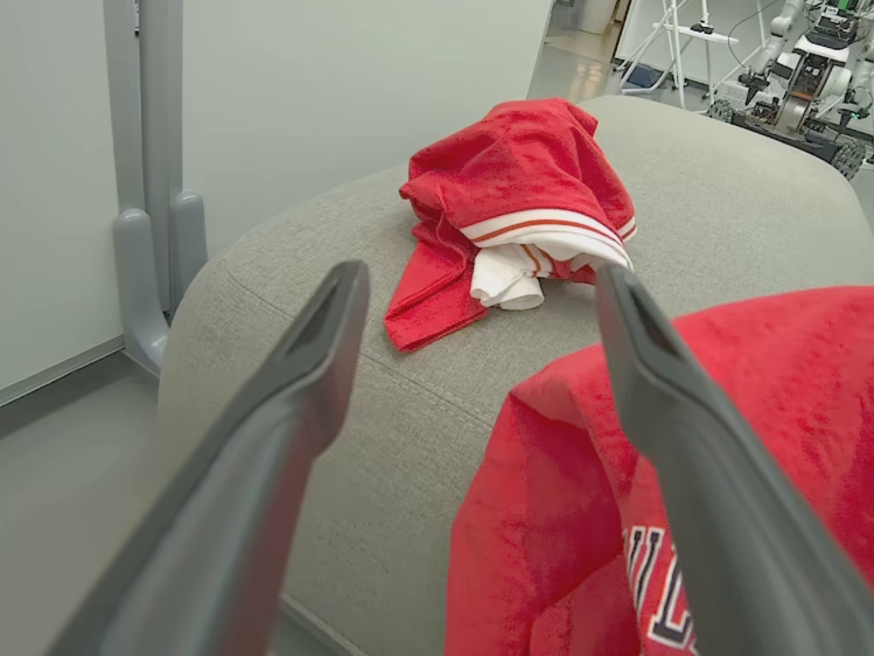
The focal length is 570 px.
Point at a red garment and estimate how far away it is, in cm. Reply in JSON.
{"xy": [511, 188], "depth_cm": 36.1}
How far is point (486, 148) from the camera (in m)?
0.39
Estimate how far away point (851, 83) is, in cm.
225.5
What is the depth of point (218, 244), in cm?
73.6
